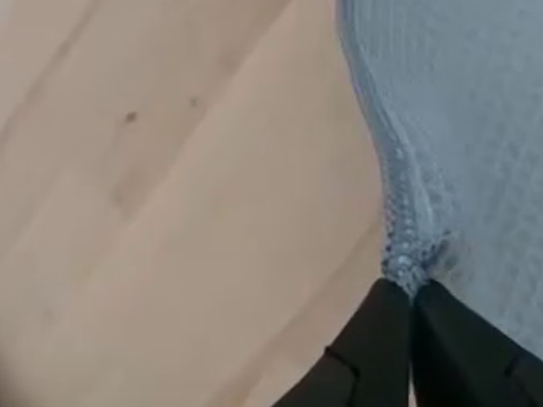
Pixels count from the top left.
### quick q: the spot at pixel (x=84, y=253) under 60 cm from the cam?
Yes

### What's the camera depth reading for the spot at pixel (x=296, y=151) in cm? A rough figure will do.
Around 24 cm

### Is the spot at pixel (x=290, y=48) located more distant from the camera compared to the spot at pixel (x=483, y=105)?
Yes

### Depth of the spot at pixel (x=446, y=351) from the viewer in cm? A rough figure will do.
Around 7 cm

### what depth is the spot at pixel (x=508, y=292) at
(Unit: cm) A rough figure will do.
Around 17 cm

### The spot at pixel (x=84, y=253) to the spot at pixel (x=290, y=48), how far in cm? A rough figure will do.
Around 13 cm

